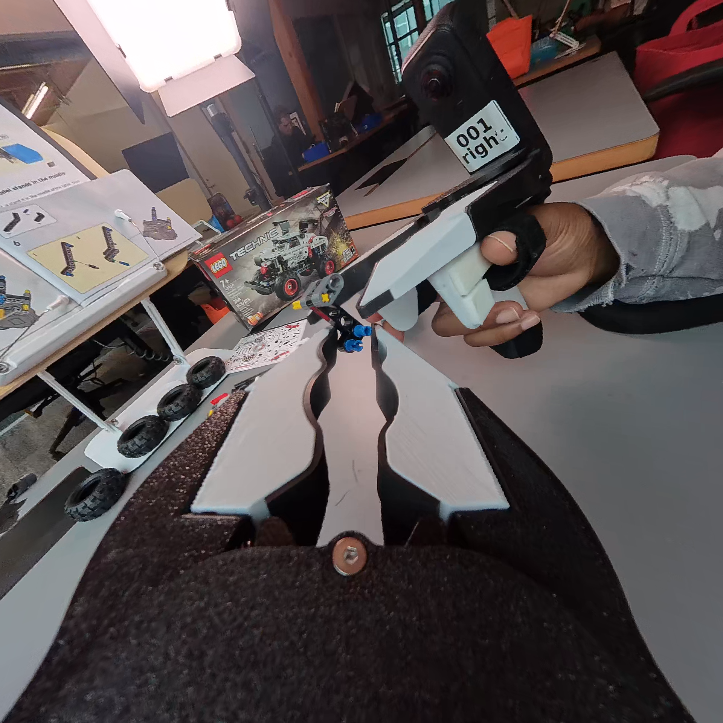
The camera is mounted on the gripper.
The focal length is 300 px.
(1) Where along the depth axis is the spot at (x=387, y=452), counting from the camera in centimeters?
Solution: Around 8 cm.
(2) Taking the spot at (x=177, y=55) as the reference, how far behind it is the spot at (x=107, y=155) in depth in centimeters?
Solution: 278 cm farther.
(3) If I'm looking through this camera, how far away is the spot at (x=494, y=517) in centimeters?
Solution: Depth: 6 cm.
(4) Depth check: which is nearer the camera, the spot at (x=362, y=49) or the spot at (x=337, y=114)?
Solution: The spot at (x=337, y=114).
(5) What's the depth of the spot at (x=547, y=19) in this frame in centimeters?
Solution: 329 cm.
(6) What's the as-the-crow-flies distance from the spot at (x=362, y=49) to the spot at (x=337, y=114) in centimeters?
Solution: Somewhere around 222 cm.
